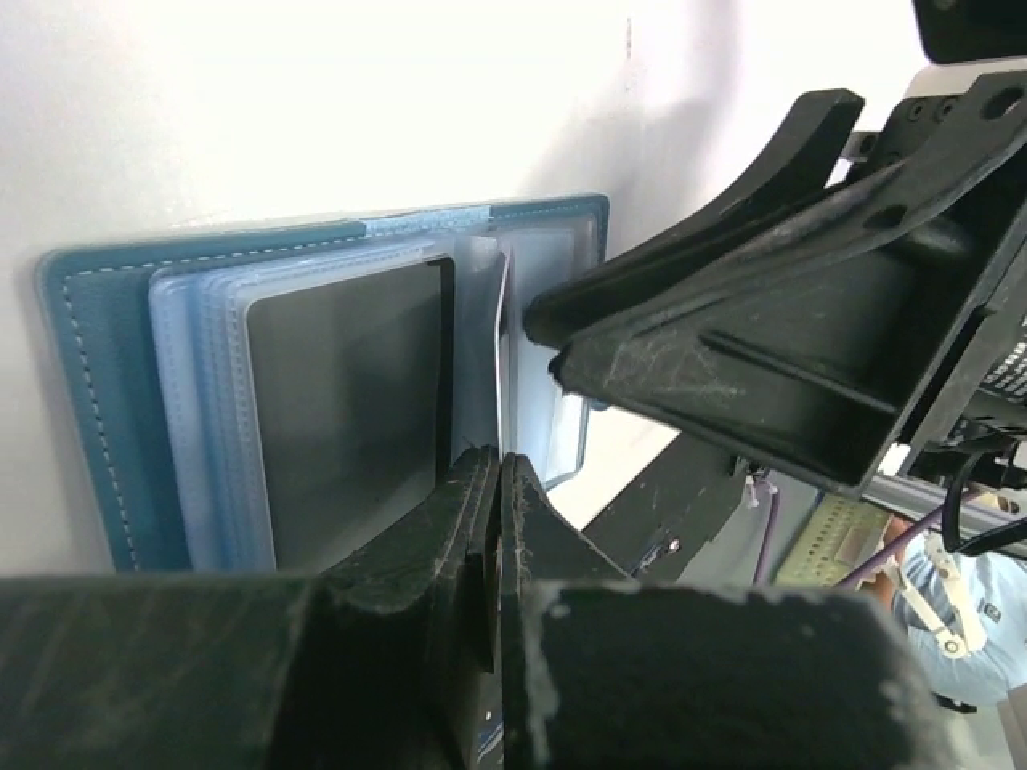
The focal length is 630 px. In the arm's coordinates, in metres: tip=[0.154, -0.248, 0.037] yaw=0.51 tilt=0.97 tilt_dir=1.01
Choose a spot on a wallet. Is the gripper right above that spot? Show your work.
Wallet: at (280, 385)
Spot straight below the gripper: (424, 423)
Gap right in the image ≈ -0.038 m
Gap up in the image ≈ 0.026 m
Image right, in the arm's axes = (cos(yaw), sin(yaw)) = (cos(0.51), sin(0.51)) = (0.873, 0.488)
Image up, in the arm's axes = (-sin(yaw), cos(yaw)) = (-0.488, 0.873)
Move = gap right × image right + gap up × image up = -0.038 × (0.873, 0.488) + 0.026 × (-0.488, 0.873) = (-0.046, 0.004) m
Target = tip + move = (0.154, -0.248) + (-0.046, 0.004) = (0.108, -0.244) m
Length of the move = √((-0.046)² + 0.004²) = 0.046 m
Lined up (within 0.02 m)? 0.046 ≥ 0.02, so no
